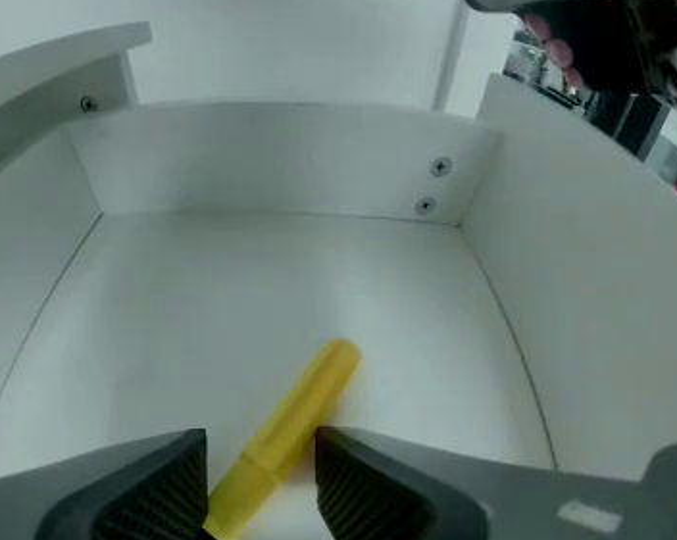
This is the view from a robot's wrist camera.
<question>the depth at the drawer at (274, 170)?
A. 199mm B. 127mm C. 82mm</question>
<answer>A. 199mm</answer>
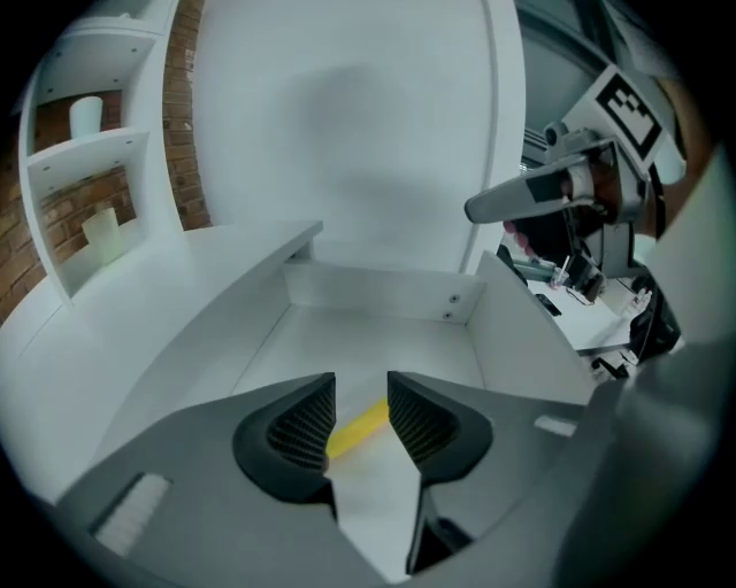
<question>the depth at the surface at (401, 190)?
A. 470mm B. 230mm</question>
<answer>A. 470mm</answer>
